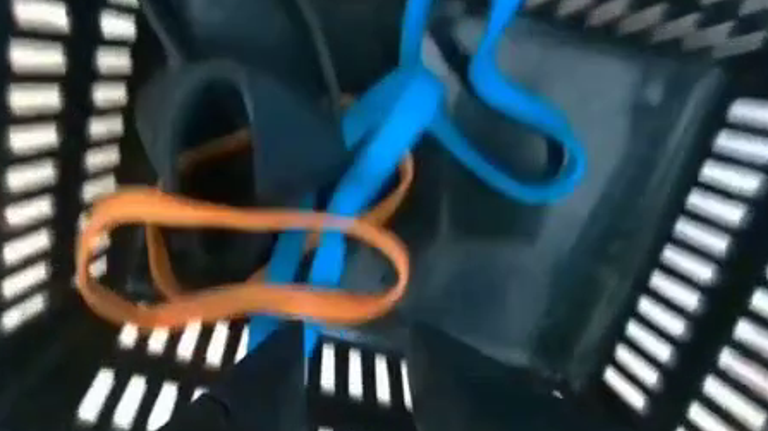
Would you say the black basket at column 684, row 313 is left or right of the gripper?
right
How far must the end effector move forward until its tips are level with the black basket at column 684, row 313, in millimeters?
17 mm
